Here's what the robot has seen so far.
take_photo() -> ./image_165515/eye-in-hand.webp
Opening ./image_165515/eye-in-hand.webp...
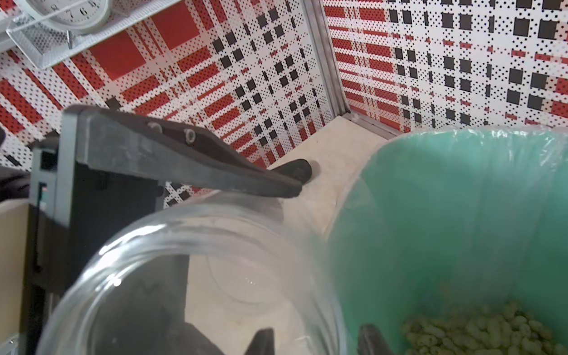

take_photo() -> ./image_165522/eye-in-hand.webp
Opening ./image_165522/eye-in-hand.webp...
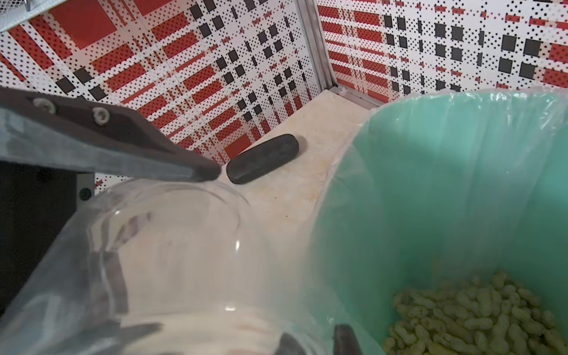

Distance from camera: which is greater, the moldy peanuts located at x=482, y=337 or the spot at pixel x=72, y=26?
the spot at pixel x=72, y=26
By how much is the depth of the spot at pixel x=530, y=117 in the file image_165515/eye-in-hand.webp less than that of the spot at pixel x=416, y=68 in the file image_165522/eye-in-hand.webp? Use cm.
13.8 centimetres
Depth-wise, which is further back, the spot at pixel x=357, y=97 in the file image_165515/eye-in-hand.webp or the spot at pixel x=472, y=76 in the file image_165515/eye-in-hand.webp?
the spot at pixel x=357, y=97 in the file image_165515/eye-in-hand.webp
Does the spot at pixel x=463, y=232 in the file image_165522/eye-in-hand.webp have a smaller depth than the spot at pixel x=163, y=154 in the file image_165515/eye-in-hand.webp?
no
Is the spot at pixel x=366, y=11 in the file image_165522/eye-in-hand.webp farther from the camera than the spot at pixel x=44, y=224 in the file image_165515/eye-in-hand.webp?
yes
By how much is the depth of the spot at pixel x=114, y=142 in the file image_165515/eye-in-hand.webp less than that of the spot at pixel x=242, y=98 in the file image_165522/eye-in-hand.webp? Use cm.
62.3 centimetres
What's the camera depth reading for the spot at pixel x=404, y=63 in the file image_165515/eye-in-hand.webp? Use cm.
approx. 58.0 centimetres
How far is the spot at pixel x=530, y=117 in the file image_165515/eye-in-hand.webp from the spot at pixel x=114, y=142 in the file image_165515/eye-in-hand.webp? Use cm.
approx. 54.2 centimetres
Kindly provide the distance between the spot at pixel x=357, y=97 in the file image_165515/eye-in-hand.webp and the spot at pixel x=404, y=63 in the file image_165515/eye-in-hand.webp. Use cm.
approx. 20.8 centimetres
